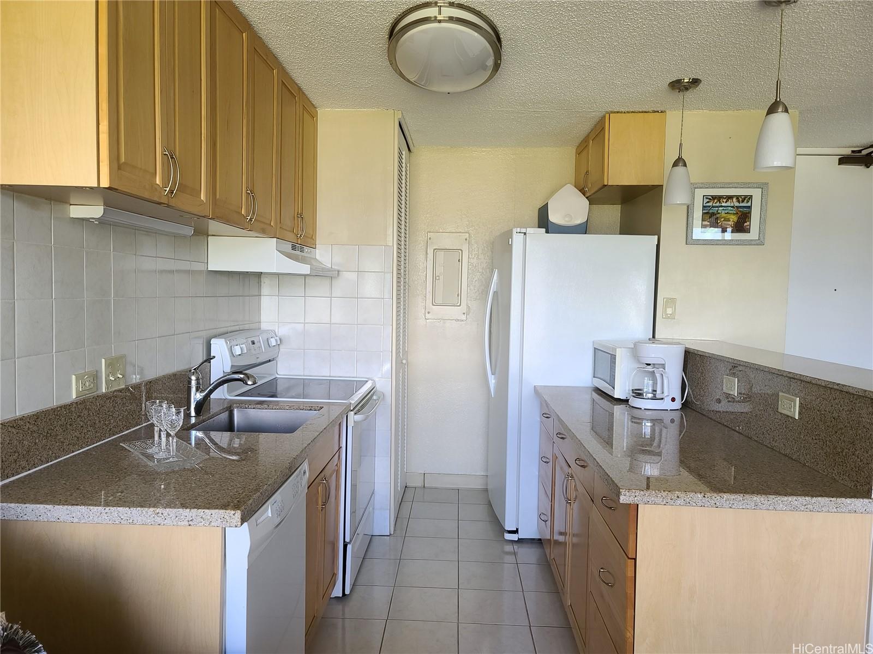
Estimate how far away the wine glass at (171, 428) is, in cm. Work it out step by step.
Endpoints: (181, 408), (170, 457)
Physical size ≈ 15.1 cm
Size in pixels = √((181 - 170)² + (457 - 408)²) = 50 px
Focal length ≈ 630 px
Distance from the camera = focal length × physical size / size in pixels = 630 × 15.1 / 50 = 190.3 cm
